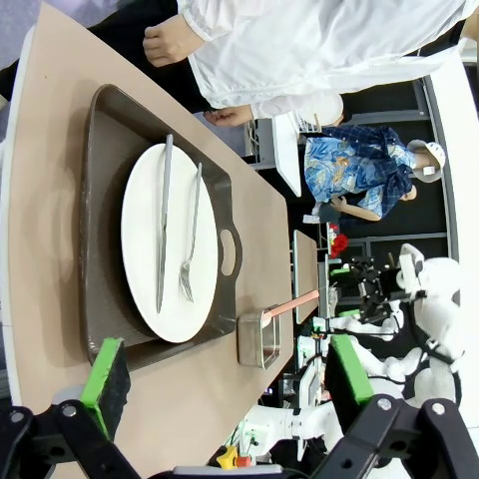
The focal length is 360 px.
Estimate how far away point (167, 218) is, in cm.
45.6
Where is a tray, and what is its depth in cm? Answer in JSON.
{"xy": [122, 129], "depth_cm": 39.6}
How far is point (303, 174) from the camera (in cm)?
210.0
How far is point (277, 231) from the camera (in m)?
1.16
